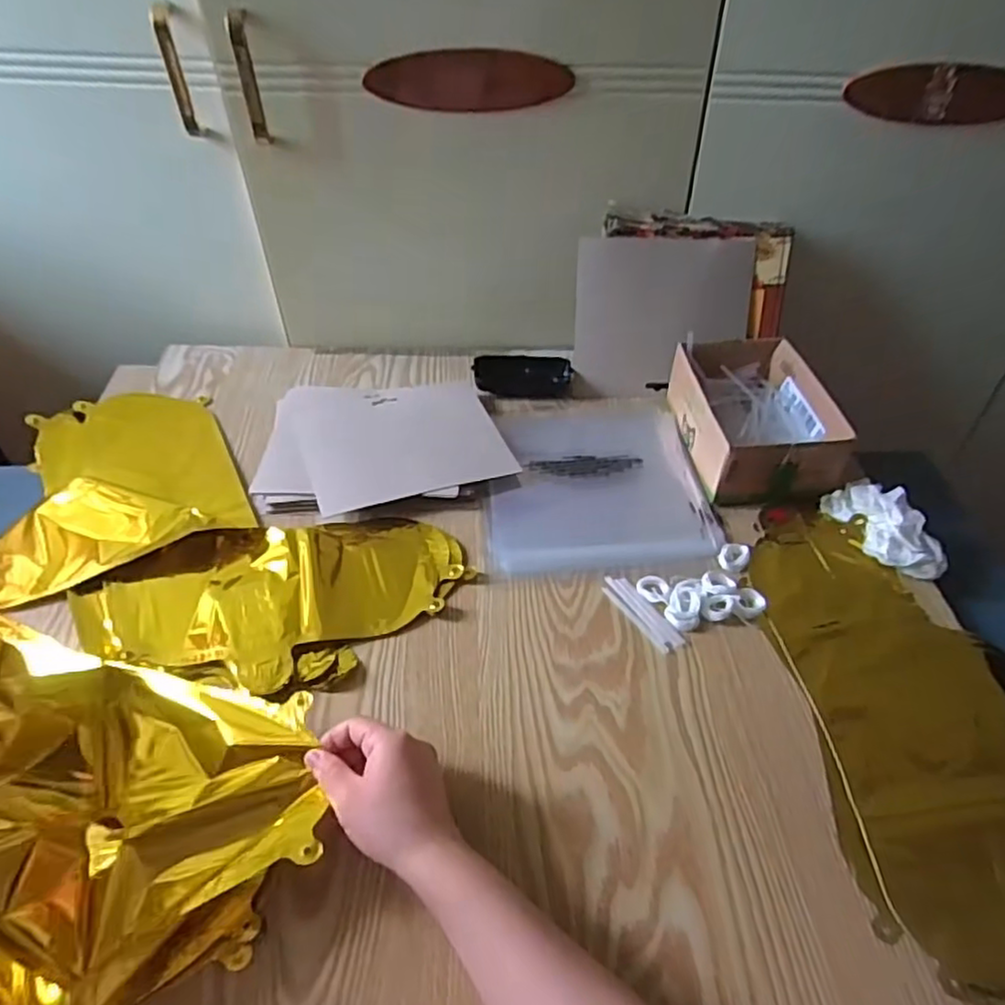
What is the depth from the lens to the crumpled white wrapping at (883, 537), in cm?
61.0
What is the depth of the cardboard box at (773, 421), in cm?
70.3
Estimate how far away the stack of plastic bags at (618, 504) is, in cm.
67.8
